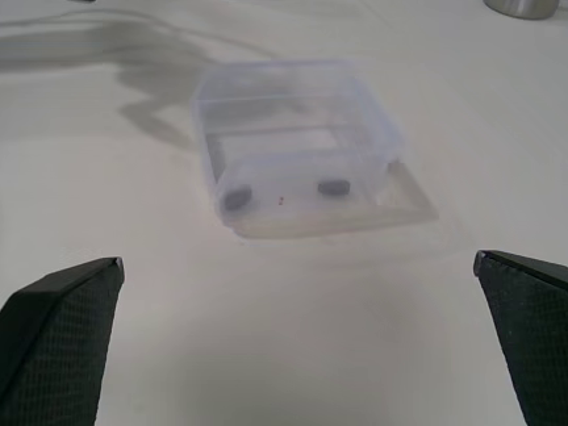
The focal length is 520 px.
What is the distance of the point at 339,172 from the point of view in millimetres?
294

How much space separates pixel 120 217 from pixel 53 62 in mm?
192

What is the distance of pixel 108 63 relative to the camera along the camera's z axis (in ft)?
1.33

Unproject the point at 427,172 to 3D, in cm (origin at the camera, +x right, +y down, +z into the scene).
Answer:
(9.1, -2.6, 33.4)

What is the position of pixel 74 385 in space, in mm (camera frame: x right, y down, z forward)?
(-31, 25, 74)

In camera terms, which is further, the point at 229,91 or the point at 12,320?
the point at 229,91

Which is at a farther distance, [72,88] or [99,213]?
[72,88]

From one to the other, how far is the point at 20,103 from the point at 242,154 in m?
0.16

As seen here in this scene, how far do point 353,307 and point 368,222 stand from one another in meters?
0.06

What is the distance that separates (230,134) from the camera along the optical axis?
13.45 inches

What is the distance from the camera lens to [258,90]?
38.4 centimetres

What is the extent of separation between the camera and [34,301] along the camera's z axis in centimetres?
7.2

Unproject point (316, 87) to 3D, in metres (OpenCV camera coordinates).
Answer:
(0.023, -0.093, 0.390)

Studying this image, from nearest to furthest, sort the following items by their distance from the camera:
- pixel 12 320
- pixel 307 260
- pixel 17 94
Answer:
1. pixel 12 320
2. pixel 307 260
3. pixel 17 94

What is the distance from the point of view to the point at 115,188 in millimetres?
297

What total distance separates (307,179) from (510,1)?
400mm

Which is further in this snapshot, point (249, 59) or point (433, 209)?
point (249, 59)

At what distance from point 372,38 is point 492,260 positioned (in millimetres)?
422

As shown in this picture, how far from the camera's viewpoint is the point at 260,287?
0.830ft

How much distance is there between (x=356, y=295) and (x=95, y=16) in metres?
0.37

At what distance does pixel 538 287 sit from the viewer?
8.4 centimetres

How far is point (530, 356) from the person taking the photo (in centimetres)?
8.5

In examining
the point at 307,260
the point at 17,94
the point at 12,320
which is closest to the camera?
the point at 12,320
